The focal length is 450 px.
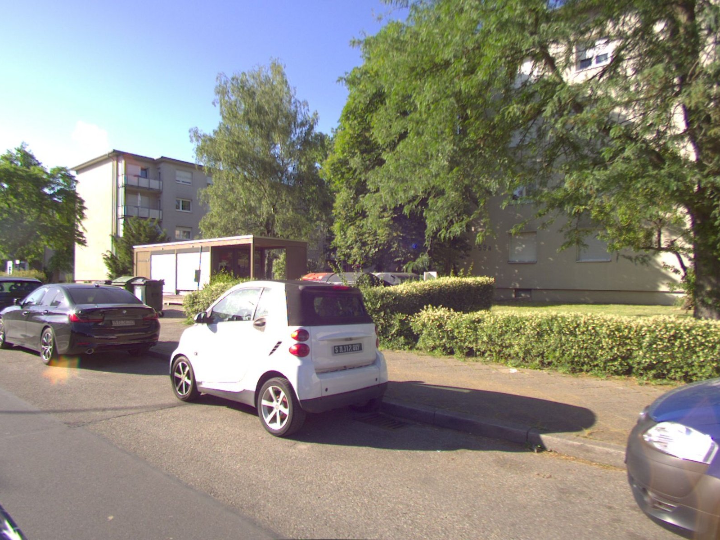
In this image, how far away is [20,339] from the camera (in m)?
8.16

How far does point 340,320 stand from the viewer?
4.75 meters

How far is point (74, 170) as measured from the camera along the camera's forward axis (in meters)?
42.6

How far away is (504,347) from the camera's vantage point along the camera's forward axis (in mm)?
7809

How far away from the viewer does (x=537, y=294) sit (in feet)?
71.1

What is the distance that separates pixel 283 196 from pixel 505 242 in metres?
12.7

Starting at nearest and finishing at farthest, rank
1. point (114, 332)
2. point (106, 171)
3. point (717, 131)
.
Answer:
1. point (717, 131)
2. point (114, 332)
3. point (106, 171)

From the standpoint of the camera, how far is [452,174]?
9803 mm

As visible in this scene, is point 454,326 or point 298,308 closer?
point 298,308

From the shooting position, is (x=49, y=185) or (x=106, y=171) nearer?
(x=49, y=185)

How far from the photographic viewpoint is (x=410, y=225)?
19927 mm

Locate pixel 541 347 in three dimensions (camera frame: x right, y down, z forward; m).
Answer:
(2.87, 1.20, 7.38)

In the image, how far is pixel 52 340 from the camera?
295 inches

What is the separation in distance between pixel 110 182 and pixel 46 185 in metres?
5.74

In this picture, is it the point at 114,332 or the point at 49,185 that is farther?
the point at 49,185

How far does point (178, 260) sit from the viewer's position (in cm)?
2286

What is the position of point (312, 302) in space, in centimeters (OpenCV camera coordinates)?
(-50, 32, 459)

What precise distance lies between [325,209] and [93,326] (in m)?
22.3

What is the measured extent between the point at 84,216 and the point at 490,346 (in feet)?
148

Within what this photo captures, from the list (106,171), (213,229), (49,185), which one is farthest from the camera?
(106,171)

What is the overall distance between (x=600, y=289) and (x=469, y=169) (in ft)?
47.4

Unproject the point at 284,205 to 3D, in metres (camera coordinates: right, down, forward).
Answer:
(-4.71, -3.90, 27.66)

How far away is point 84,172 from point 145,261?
2415cm
